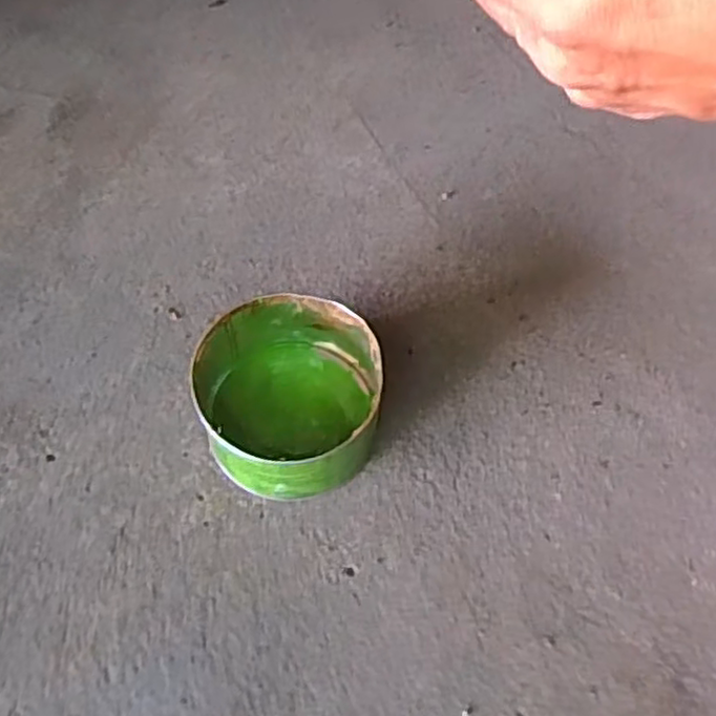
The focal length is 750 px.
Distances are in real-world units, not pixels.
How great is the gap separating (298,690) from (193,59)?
0.477m

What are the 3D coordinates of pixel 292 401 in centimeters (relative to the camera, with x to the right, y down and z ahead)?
(-4.0, 2.7, 45.5)

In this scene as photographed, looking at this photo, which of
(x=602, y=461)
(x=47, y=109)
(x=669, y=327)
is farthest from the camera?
(x=47, y=109)

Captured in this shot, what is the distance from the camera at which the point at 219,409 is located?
0.445 m

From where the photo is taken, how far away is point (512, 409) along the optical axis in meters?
0.460

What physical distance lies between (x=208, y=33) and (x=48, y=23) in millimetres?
134

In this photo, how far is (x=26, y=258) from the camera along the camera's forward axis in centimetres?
50.6

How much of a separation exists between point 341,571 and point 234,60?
41.7 cm

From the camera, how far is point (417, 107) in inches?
22.69

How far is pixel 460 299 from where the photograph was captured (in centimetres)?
49.6

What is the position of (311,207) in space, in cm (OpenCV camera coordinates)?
(-3.3, -10.7, 53.2)

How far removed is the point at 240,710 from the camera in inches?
14.81

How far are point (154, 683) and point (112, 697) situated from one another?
0.071 ft

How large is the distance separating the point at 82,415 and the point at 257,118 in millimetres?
265

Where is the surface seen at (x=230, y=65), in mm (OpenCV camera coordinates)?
(-103, -235, 602)

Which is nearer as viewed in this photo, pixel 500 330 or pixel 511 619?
pixel 511 619

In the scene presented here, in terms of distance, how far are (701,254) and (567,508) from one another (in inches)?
8.38

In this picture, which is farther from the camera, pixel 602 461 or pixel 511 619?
pixel 602 461

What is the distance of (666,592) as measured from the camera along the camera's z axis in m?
0.413

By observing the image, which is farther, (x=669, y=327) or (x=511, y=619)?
(x=669, y=327)

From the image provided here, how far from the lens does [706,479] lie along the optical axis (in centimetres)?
44.3

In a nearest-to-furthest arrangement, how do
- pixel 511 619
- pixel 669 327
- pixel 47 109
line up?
pixel 511 619 → pixel 669 327 → pixel 47 109

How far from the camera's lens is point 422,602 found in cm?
40.3
